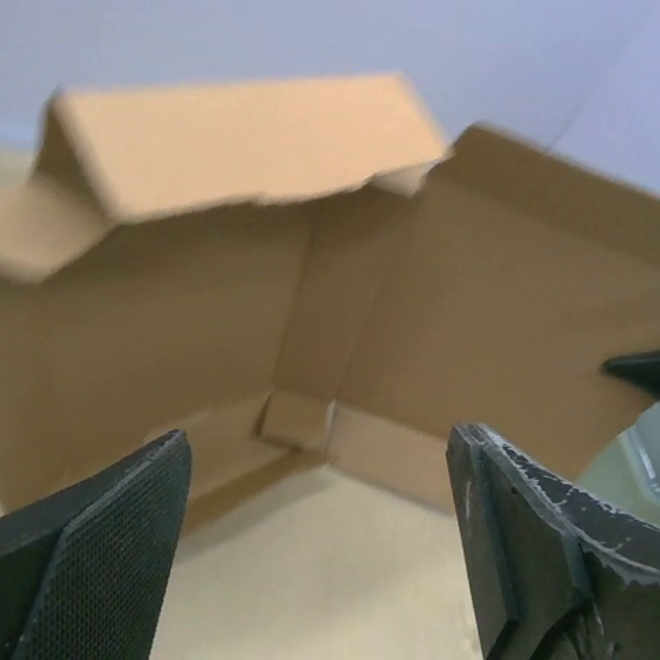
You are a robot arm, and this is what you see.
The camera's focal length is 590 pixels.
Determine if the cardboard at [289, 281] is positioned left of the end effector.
yes
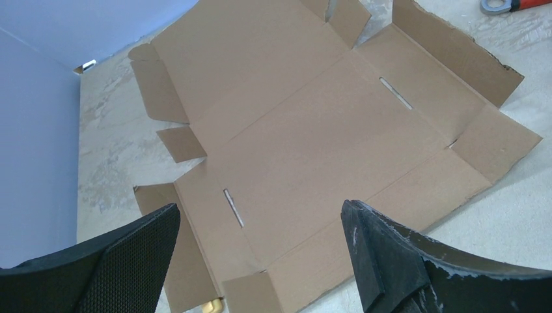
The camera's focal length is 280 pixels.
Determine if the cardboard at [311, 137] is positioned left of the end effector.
no
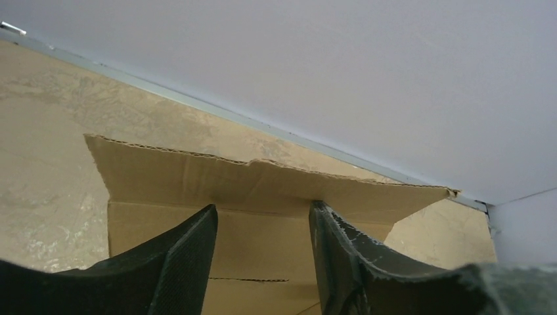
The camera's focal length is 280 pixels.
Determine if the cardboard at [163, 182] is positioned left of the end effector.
yes
